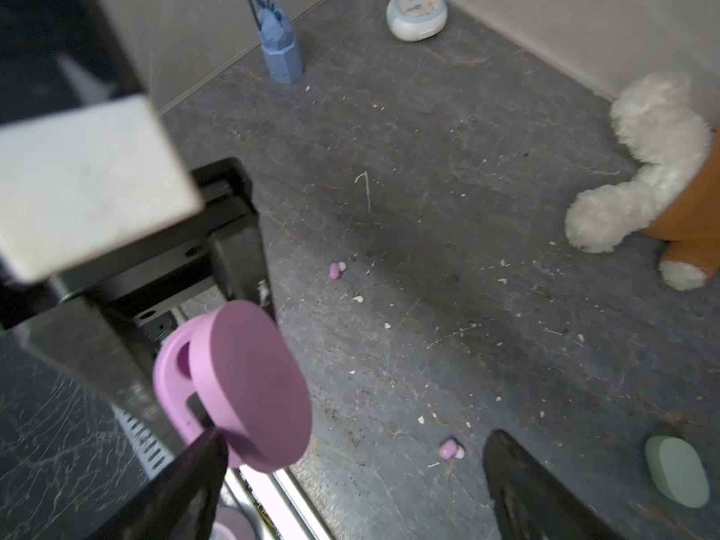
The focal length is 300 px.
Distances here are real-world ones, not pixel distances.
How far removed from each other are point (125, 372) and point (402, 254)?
14.31 inches

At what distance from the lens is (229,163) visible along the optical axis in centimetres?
13.5

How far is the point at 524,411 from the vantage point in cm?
36.2

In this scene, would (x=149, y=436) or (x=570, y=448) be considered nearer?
(x=570, y=448)

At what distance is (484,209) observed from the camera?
17.69 inches

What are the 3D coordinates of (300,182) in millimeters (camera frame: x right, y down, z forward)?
(-97, -131, 485)

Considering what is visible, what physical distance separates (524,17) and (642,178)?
14.01 inches

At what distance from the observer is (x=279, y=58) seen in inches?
20.23

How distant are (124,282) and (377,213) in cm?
37.3

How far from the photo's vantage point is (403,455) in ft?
1.165

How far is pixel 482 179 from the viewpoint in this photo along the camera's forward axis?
0.466 m

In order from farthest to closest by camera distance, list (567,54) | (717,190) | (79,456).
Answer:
(567,54), (79,456), (717,190)

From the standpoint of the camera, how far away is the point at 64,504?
1.169 ft

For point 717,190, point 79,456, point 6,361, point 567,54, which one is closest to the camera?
point 717,190

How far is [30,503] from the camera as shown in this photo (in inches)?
14.10

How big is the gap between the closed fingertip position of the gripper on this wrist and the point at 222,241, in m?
0.088

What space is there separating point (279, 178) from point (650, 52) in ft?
1.932

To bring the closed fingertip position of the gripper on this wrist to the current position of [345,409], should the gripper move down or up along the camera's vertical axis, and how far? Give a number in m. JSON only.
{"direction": "down", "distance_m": 0.111}

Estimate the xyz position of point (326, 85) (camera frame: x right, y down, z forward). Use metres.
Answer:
(-0.062, -0.312, 0.547)

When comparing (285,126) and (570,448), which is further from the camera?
(285,126)

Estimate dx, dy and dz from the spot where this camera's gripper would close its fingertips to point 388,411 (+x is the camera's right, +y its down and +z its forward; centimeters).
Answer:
(3.5, 11.2, 27.7)

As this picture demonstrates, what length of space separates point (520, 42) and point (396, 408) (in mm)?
634

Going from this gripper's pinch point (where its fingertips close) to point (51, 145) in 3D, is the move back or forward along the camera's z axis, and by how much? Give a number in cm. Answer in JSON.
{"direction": "back", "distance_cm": 5.1}

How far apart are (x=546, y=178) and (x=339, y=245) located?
32.8 centimetres

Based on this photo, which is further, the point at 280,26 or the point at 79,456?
the point at 280,26

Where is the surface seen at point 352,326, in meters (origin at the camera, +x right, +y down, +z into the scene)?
(-0.012, 0.071, 0.406)

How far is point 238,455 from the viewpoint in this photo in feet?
0.341
